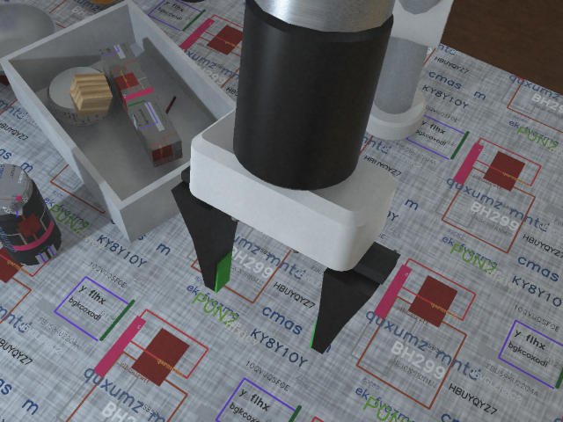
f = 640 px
A gripper closing on the box at 141,105 needs an opening of about 4.5cm.
In reality, the block at 91,94 is 5.3cm wide.
By my estimate, the box at 141,105 is 82.7cm from the camera.
